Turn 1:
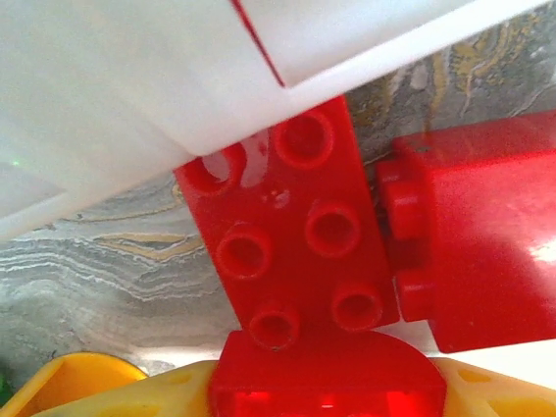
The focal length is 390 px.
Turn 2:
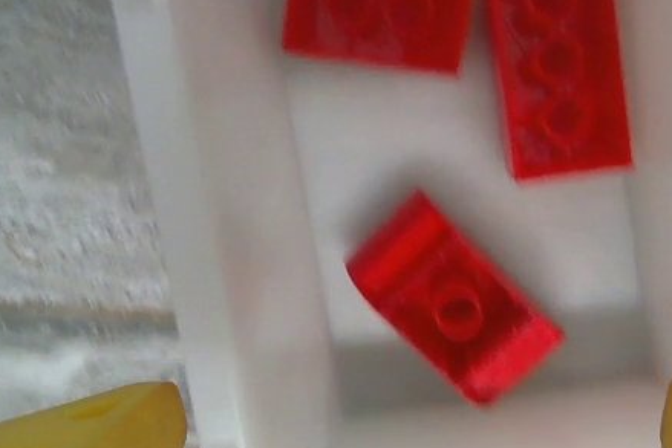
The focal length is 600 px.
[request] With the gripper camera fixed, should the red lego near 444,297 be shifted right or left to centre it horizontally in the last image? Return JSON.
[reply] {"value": "left"}
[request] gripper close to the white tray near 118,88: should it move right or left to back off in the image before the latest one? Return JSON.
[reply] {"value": "right"}
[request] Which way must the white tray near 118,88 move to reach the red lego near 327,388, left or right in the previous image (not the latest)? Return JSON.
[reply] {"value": "right"}
